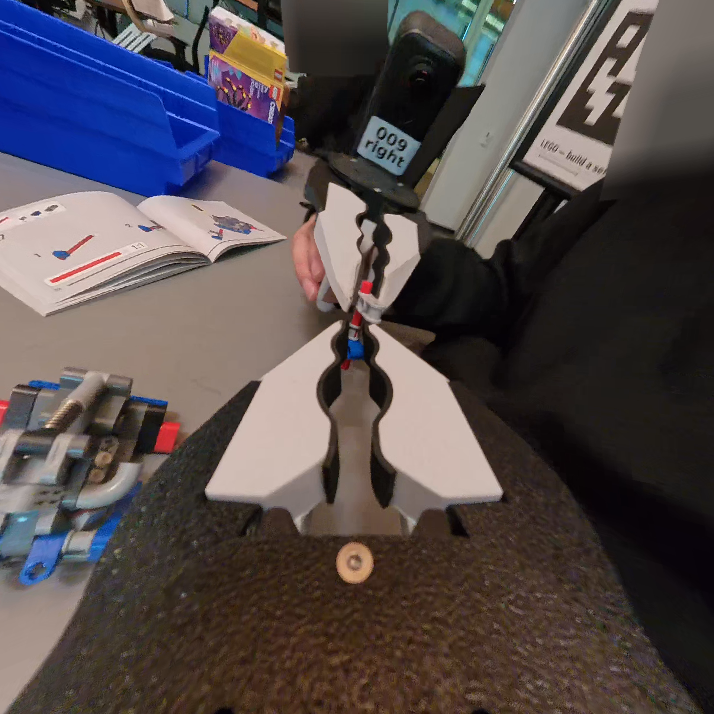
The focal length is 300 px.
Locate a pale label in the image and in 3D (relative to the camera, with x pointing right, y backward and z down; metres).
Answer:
(384, 148), at (0.020, -0.224, -0.156)

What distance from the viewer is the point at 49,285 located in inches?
7.98

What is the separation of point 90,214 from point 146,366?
6.35 inches

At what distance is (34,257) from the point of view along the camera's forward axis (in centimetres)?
21.2

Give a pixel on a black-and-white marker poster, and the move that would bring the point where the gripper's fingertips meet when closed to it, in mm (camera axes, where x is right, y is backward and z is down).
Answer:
[602,77], offset (410, -346, -451)

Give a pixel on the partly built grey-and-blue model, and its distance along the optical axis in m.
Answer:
[66,463], 0.098 m

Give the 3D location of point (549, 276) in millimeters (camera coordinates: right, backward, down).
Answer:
(188, -293, -79)

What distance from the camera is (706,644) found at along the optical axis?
165 mm

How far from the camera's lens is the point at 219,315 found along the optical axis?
0.248 metres

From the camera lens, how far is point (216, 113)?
44.5 centimetres

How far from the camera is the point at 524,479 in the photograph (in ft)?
0.222

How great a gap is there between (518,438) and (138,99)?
410mm

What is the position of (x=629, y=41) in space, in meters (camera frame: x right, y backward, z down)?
(0.425, -0.467, -0.492)

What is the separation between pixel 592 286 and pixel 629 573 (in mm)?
201

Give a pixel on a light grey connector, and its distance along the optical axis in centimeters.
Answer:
(369, 305), 13.9 centimeters

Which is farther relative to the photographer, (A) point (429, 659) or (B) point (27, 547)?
(B) point (27, 547)

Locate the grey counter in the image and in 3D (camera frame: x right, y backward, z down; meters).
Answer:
(200,321), at (-0.123, -0.236, -0.028)

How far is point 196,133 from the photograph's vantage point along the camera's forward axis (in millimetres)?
455

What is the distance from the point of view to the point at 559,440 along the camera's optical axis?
21.6 cm

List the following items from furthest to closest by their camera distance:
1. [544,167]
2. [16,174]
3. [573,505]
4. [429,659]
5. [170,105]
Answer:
1. [544,167]
2. [170,105]
3. [16,174]
4. [573,505]
5. [429,659]

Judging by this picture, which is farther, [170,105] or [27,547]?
[170,105]

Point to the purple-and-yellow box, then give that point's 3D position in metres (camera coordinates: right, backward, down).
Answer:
[247,77], at (-0.207, -0.565, -0.527)

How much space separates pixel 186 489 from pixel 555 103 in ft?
2.690
